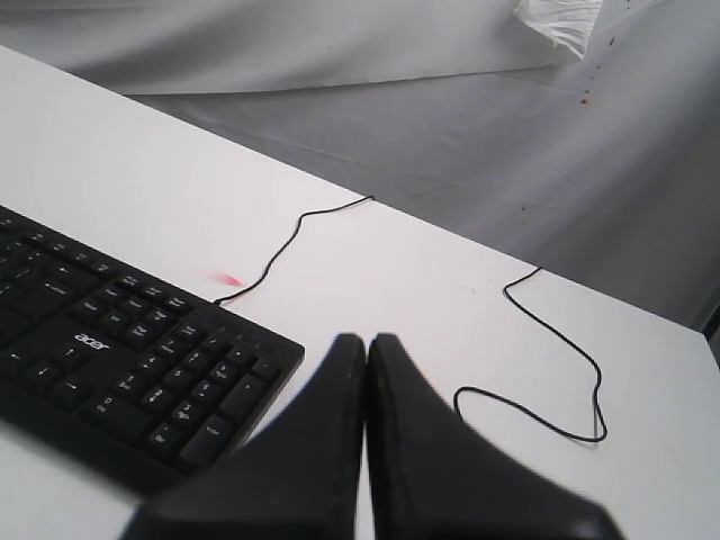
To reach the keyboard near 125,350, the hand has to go left.
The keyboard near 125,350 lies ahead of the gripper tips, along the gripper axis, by 7.8 inches.
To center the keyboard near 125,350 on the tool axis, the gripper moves 5.6 inches left and 4.1 inches down.
